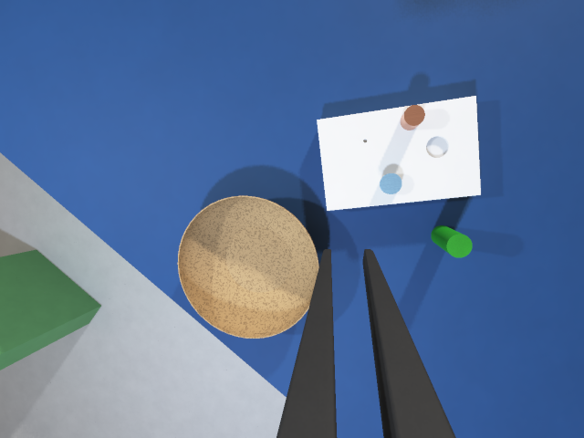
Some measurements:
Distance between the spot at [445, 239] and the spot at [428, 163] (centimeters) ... 8.1
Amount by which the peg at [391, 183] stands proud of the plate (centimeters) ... 1.2
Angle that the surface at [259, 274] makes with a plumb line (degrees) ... 90
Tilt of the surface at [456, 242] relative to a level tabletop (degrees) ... 0
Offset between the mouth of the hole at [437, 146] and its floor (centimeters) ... 0.4
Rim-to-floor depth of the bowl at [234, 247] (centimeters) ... 4.0
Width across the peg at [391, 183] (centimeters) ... 2.2
